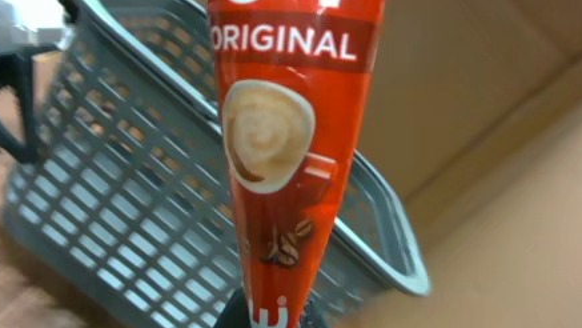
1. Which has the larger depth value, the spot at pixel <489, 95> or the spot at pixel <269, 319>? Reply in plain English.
From the camera's viewpoint, the farther of the spot at pixel <489, 95> and the spot at pixel <269, 319> is the spot at pixel <489, 95>.
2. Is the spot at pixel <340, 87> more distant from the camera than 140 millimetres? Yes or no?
no
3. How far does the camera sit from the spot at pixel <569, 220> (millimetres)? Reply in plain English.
The distance between the lens and the spot at pixel <569, 220> is 649 millimetres.
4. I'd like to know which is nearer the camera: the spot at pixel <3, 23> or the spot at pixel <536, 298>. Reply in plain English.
Of the spot at pixel <536, 298> and the spot at pixel <3, 23>, the one nearer the lens is the spot at pixel <3, 23>.
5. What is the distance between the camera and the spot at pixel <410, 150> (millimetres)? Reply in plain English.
In camera coordinates, the spot at pixel <410, 150> has a depth of 840 millimetres.
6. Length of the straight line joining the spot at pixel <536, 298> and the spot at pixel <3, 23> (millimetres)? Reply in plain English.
The Euclidean distance from the spot at pixel <536, 298> to the spot at pixel <3, 23> measures 678 millimetres.
